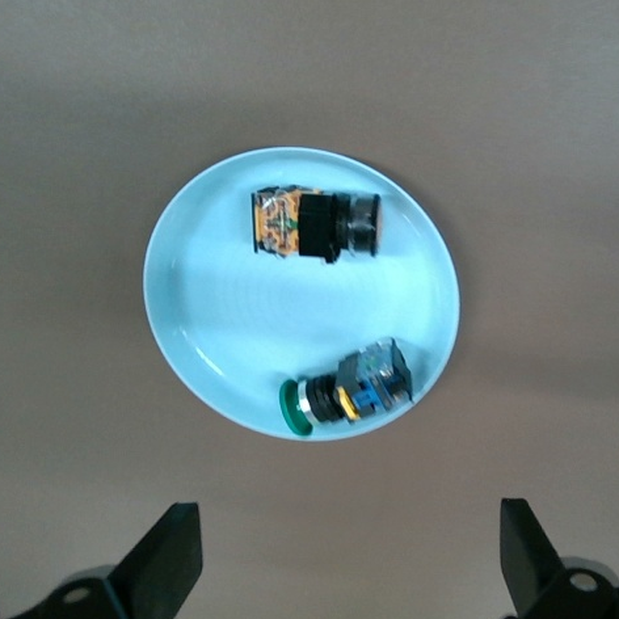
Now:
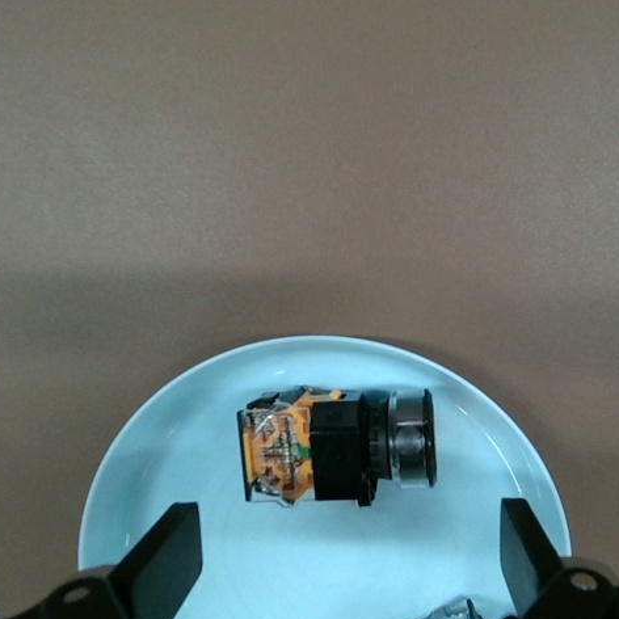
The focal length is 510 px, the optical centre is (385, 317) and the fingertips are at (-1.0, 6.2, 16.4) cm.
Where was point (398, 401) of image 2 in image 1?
[357, 200]
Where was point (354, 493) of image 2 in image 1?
[323, 254]
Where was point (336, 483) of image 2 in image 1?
[313, 246]
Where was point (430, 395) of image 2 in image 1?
[379, 198]
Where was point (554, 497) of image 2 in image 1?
[453, 280]
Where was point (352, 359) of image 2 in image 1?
[329, 168]
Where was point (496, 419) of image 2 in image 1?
[421, 219]
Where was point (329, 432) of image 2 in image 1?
[310, 213]
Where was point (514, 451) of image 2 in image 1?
[431, 244]
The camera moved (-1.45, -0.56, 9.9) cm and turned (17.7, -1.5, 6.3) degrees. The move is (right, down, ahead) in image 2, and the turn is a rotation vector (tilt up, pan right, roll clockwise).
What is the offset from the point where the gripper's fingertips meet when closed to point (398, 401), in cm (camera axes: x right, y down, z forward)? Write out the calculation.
In image 1: (357, 200)
Lens distortion: small
Corrected for the turn = (357, 200) rotated by (-17.7, 1.5, -6.3) degrees = (367, 362)
Parallax in y = 362 - 401 = -39 px
Pixels from centre = 362 - 317 = 45 px
Depth = (focal length × move down - pixels from centre × move ahead) / parallax = (510 × (-0.56) - 45 × 9.9) / (-39) = (-285.6 - 445.5) / (-39) = -731.1 / (-39) = 18.7 cm
Right of the camera = (x - centre x) × depth / focal length = (398 - 385) × 18.7 / 510 = 0.5 cm
Down from the camera = (y - centre y) × depth / focal length = (401 - 317) × 18.7 / 510 = 3.1 cm
From the fingertips = (right, down, depth) - fingertips = (0.5, 3.1, 18.7) - (-1.0, 6.2, 16.4) = (1.5, -3.1, 2.3) cm
Would closing now pinch that exact spot? no
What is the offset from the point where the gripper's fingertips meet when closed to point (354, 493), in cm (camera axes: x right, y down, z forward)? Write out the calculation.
In image 1: (323, 254)
Lens distortion: small
Corrected for the turn = (323, 254) rotated by (-17.7, 1.5, -6.3) degrees = (338, 419)
Parallax in y = 419 - 493 = -74 px
Pixels from centre = 419 - 317 = 102 px
Depth = (focal length × move down - pixels from centre × move ahead) / parallax = (510 × (-0.56) - 102 × 9.9) / (-74) = (-285.6 - 1009.8) / (-74) = -1295.4 / (-74) = 17.5 cm
Right of the camera = (x - centre x) × depth / focal length = (354 - 385) × 17.5 / 510 = -1.1 cm
Down from the camera = (y - centre y) × depth / focal length = (493 - 317) × 17.5 / 510 = 6.0 cm
From the fingertips = (right, down, depth) - fingertips = (-1.1, 6.0, 17.5) - (-1.0, 6.2, 16.4) = (-0.1, -0.2, 1.1) cm
Would closing now pinch that exact spot? maybe
